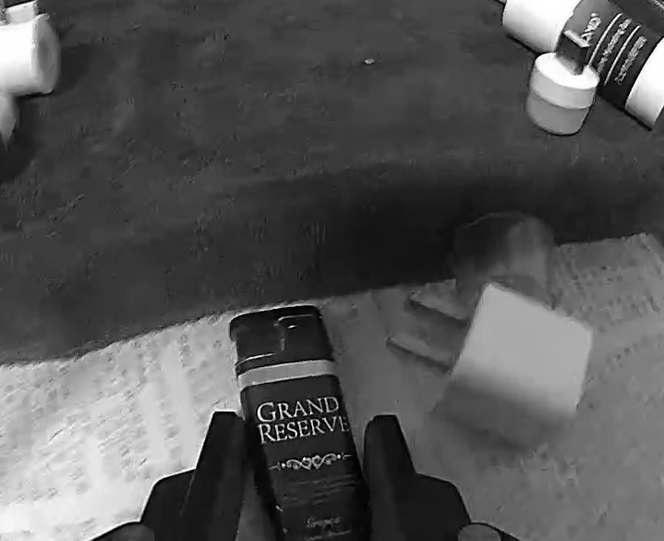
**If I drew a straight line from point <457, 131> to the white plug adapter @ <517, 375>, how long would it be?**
~98 millimetres

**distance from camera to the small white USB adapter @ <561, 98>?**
~173 millimetres

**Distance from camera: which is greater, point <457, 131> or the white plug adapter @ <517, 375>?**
point <457, 131>

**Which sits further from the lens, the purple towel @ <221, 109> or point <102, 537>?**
the purple towel @ <221, 109>

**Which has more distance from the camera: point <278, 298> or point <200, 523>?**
point <278, 298>

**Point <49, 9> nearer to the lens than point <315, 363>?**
no

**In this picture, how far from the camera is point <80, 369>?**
~130 millimetres

